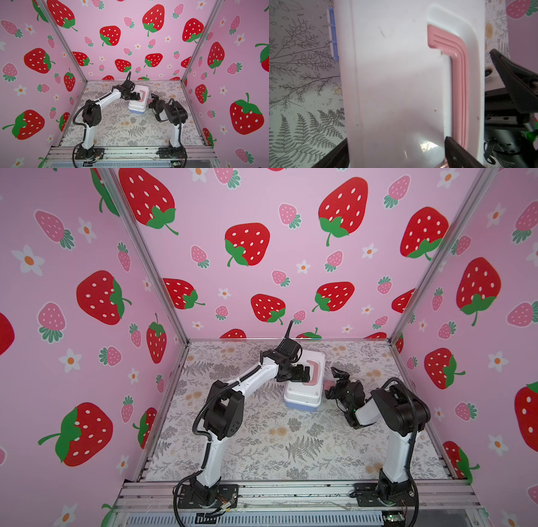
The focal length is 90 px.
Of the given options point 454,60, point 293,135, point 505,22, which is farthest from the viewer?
point 505,22

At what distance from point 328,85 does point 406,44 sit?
155 mm

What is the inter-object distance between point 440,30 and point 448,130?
9.6cm

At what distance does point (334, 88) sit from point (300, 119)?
0.063 meters

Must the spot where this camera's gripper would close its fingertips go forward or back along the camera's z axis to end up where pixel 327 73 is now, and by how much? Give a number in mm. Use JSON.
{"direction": "forward", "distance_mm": 62}

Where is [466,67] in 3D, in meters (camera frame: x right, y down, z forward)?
(0.067, -0.019, 0.094)

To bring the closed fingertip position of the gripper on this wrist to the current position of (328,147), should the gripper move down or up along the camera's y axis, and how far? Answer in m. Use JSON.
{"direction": "down", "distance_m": 0.046}

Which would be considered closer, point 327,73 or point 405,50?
point 405,50

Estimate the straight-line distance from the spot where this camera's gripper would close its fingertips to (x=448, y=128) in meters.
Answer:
0.056

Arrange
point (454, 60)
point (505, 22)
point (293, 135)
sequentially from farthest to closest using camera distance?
point (505, 22), point (293, 135), point (454, 60)

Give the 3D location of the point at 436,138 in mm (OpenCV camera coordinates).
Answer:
(35, 45, 89)

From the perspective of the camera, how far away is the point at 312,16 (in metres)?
0.146

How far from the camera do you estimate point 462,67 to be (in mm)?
93

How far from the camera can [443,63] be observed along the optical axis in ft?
0.290

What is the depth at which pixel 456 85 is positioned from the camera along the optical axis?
0.095m

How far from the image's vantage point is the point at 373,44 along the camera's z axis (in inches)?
2.39

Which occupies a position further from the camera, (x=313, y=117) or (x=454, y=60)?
(x=313, y=117)

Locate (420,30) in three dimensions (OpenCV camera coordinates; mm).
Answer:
(16, -41, 71)

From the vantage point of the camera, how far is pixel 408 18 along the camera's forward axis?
0.067 meters

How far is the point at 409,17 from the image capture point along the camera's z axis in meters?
0.067

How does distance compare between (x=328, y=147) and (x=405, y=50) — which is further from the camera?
(x=328, y=147)

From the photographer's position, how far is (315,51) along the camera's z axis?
14.9 centimetres

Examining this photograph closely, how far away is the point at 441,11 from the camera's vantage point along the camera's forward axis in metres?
0.076

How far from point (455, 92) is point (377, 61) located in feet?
0.273

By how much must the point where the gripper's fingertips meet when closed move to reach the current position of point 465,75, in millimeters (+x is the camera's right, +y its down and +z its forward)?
(67, -62, 1)

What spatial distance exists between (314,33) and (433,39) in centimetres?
18.1

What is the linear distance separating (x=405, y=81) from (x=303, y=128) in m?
0.186
